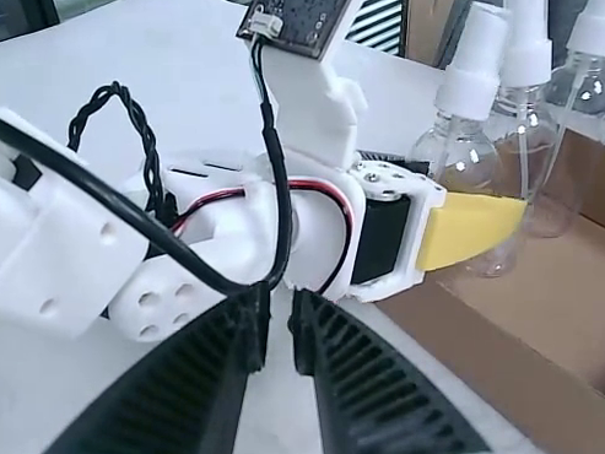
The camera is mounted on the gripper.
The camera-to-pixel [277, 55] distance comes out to 16.8 centimeters.
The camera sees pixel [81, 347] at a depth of 29.5 centimeters.
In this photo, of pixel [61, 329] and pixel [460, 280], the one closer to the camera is pixel [61, 329].
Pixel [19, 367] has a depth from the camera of 28.6 centimeters.
